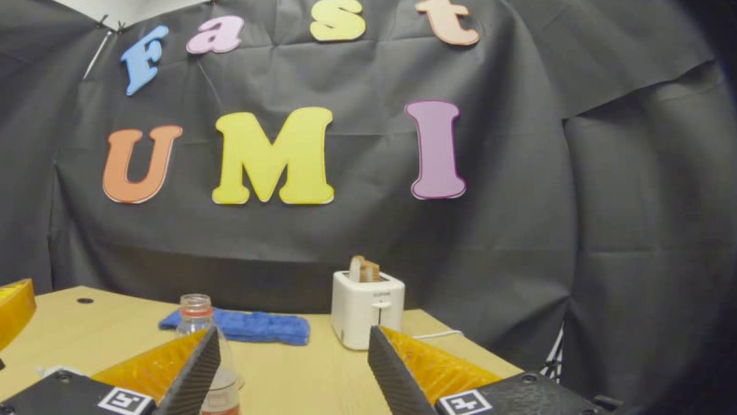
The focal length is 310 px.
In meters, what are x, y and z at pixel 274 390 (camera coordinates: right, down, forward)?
(-0.131, 0.340, 0.385)

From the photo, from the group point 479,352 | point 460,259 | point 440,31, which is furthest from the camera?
point 440,31

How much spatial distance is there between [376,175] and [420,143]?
0.526 feet

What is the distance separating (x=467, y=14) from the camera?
91.9cm

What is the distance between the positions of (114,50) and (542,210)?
1992 mm

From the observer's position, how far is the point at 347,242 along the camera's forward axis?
79.9 cm

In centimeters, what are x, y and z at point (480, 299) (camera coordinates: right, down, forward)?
(33.4, 29.3, 78.6)

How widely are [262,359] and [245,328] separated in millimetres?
138

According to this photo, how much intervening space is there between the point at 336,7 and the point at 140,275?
1349 mm

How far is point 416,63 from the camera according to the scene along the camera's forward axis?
2.885ft

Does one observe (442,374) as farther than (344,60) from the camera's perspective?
No

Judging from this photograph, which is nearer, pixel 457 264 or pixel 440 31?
pixel 457 264

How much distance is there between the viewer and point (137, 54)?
89.3 centimetres

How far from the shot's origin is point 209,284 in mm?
772

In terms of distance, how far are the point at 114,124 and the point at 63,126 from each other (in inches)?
14.01

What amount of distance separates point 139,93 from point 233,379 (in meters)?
1.226

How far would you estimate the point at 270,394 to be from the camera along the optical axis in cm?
36.8

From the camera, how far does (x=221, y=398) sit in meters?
0.207

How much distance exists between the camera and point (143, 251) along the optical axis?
0.757 metres

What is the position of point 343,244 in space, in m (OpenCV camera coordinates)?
(-0.065, 0.112, 0.798)

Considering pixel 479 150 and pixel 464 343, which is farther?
pixel 479 150

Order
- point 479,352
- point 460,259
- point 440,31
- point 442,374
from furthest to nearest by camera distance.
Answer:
point 440,31, point 460,259, point 479,352, point 442,374

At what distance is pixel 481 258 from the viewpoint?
2.590 ft
